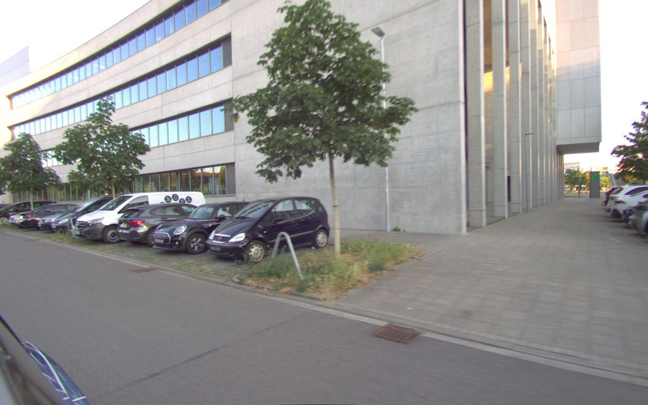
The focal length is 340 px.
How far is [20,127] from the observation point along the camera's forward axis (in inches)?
1498

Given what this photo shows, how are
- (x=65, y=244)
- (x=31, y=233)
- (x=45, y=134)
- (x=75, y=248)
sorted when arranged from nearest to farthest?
(x=75, y=248) → (x=65, y=244) → (x=31, y=233) → (x=45, y=134)

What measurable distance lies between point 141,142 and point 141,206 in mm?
5894

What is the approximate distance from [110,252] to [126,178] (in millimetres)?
5802

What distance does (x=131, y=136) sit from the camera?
1550cm

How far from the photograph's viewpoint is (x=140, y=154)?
15.7m

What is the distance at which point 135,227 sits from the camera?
11133 millimetres

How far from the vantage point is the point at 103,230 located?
12.5 meters

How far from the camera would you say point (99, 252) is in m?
11.0

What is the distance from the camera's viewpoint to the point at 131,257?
981 centimetres

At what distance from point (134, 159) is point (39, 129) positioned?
29.4 meters

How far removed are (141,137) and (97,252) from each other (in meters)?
7.27

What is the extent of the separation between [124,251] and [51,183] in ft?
62.5

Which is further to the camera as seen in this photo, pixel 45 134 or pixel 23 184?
pixel 45 134

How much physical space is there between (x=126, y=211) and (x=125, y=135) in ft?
22.0

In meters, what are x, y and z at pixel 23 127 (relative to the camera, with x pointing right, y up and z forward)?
(-32.76, 7.96, 37.32)

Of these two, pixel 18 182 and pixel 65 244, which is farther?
pixel 18 182

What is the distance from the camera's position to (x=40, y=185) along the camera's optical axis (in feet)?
74.4

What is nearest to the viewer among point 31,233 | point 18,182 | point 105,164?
point 105,164

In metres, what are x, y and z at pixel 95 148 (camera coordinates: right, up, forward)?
(-10.05, 2.32, 15.15)

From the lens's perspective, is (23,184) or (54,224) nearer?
(54,224)

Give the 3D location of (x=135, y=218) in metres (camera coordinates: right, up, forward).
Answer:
(-6.09, -0.56, 11.21)

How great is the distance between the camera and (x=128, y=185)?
1625 centimetres
